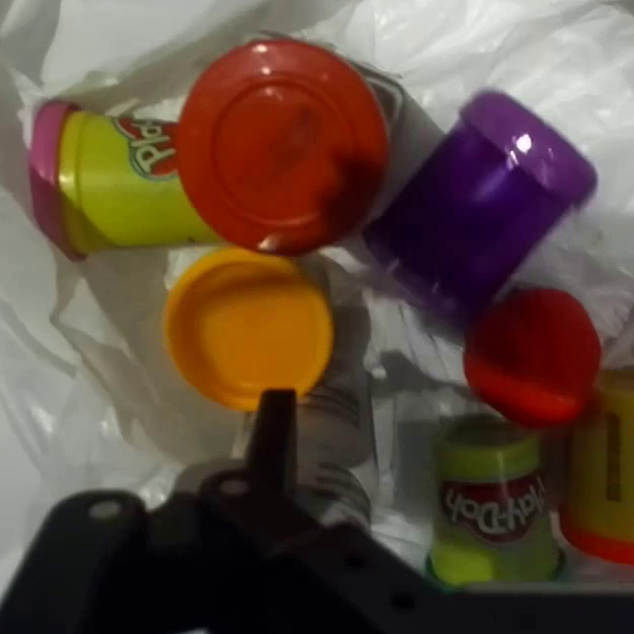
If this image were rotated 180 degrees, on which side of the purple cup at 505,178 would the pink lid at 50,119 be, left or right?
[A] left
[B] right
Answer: [B] right
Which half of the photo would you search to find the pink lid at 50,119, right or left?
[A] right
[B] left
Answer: [B] left
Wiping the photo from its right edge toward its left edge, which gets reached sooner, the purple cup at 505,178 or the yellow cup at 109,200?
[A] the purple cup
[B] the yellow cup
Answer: [A] the purple cup
